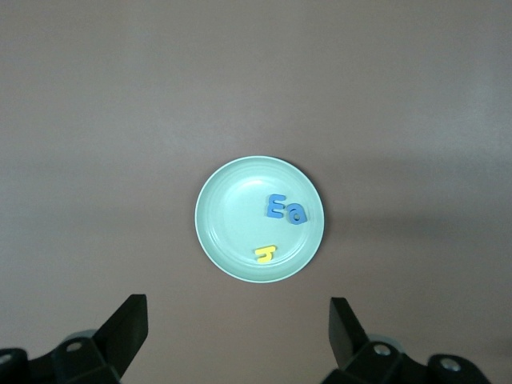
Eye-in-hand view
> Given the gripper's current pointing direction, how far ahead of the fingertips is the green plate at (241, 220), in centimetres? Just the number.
33.9
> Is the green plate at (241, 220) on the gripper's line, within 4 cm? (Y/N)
Y
